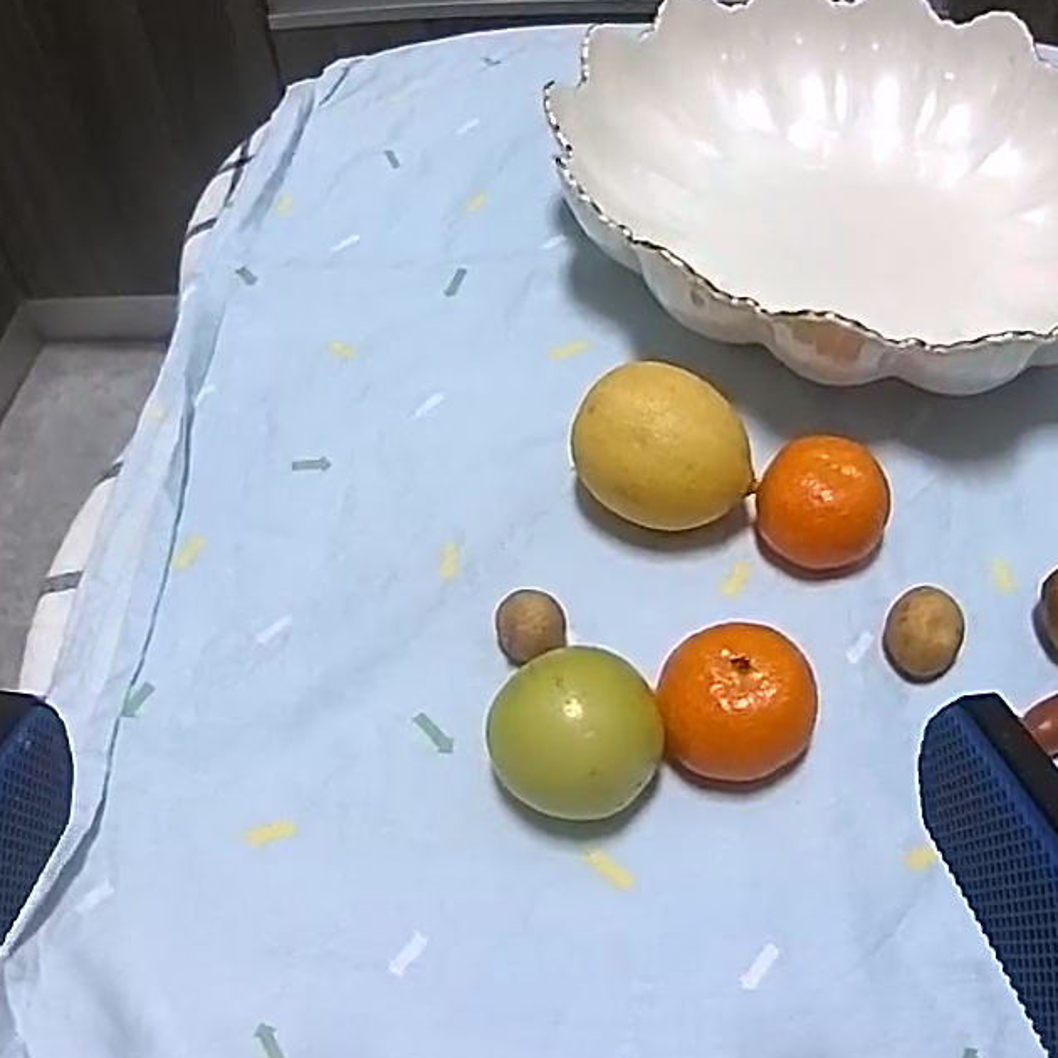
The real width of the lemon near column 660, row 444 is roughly 60 millimeters.
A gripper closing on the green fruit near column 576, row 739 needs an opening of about 47 millimeters.
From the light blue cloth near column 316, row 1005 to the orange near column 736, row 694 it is 145 millimeters.
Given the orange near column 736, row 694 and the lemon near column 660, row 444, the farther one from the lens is the lemon.
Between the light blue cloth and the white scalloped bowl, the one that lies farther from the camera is the white scalloped bowl.
